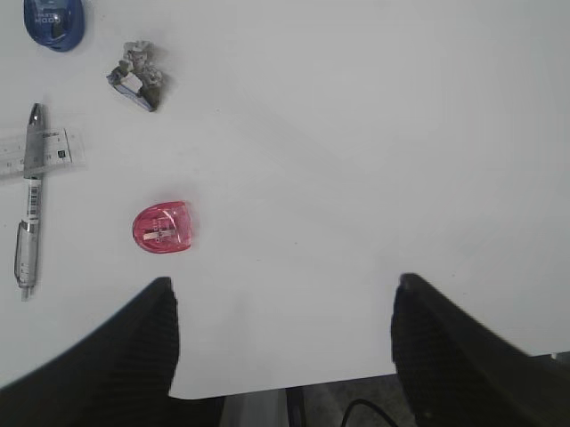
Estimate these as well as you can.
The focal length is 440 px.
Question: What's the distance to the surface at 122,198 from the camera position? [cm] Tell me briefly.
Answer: The camera is 33.6 cm from the surface at 122,198.

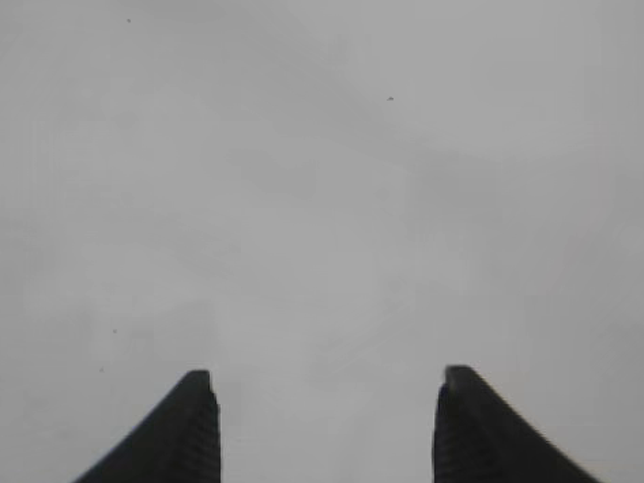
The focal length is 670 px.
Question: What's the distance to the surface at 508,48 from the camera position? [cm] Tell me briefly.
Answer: The camera is 26.2 cm from the surface at 508,48.

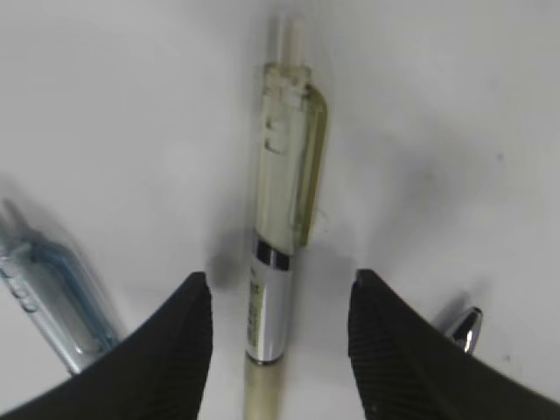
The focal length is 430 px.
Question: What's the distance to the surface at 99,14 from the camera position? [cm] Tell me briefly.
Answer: The camera is 9.6 cm from the surface at 99,14.

